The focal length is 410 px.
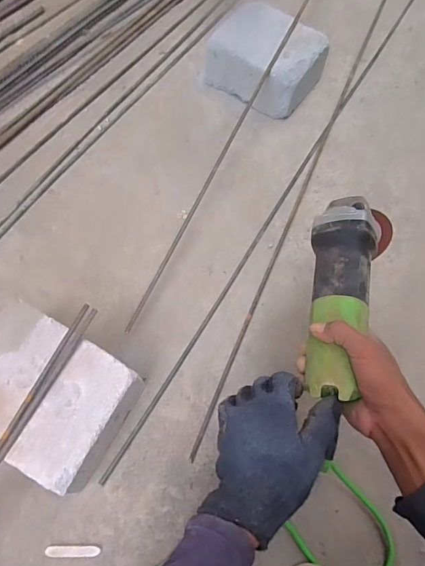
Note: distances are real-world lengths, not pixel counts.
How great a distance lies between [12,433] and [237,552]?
0.303 meters

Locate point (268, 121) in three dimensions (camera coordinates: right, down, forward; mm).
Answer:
(114, -329, 833)

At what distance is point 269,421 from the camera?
1.179 ft

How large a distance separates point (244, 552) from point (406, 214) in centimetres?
63.9

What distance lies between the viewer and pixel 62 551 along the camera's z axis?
0.511 metres

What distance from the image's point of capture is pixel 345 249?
0.459 metres

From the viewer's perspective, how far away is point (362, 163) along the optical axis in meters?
0.799

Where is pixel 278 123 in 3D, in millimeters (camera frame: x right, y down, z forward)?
(134, -325, 833)

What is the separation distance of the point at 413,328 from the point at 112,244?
1.673 feet

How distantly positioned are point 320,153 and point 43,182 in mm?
534

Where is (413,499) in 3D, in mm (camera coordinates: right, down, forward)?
(173, 186, 350)

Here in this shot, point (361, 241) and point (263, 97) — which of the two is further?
point (263, 97)

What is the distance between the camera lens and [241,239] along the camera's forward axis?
71.4 cm

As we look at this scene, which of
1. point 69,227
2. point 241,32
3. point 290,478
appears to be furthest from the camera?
point 241,32

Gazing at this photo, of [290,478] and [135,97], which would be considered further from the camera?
[135,97]

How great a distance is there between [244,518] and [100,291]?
43.4 cm

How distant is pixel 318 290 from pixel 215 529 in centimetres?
25.5

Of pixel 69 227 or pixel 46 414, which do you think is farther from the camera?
pixel 69 227

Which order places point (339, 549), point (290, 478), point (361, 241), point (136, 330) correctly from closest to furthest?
1. point (290, 478)
2. point (361, 241)
3. point (339, 549)
4. point (136, 330)

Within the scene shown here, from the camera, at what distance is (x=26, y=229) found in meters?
0.711

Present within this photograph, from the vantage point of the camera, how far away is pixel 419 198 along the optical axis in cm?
76.1

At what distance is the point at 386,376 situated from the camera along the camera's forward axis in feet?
1.209

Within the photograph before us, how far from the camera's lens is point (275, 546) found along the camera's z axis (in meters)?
0.529
